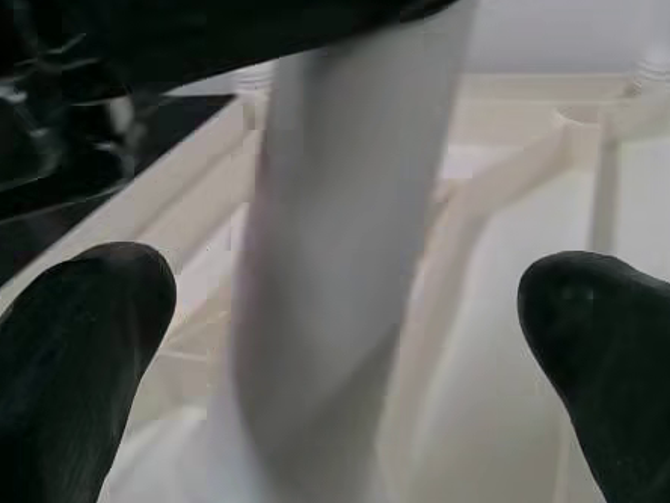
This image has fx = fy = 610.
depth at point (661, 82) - 41.0 centimetres
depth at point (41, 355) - 6.2 centimetres
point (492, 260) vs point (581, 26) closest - point (492, 260)
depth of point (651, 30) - 41.8 centimetres
